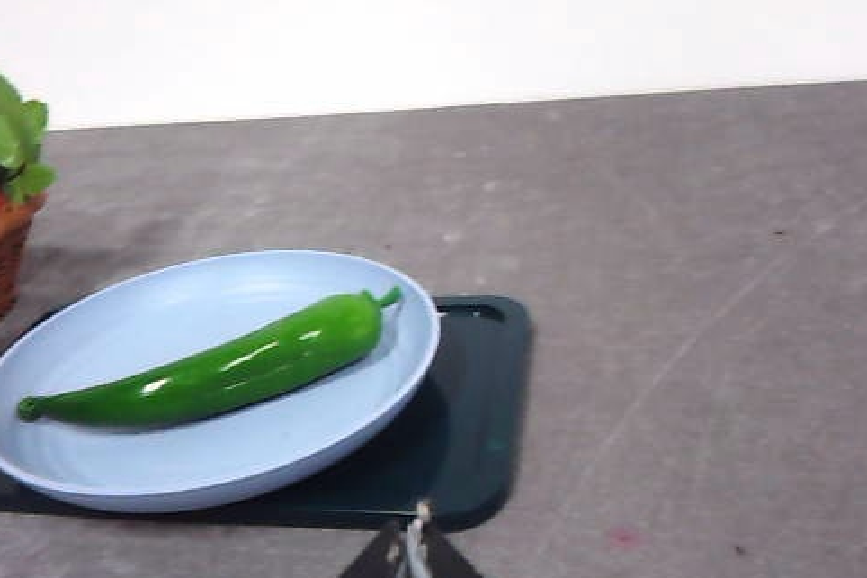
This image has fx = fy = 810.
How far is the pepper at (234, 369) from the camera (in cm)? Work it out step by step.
Physical span ≈ 13.9 cm
Opposite edges: (75, 422), (383, 320)
Span in the image = √((383 - 75)² + (422 - 320)²) = 324 px
Distance = focal length · physical span / span in the image = 810 · 13.9 / 324 = 34.8 cm
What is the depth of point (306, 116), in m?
0.749
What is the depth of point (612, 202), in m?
0.513
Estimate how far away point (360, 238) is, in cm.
51.3
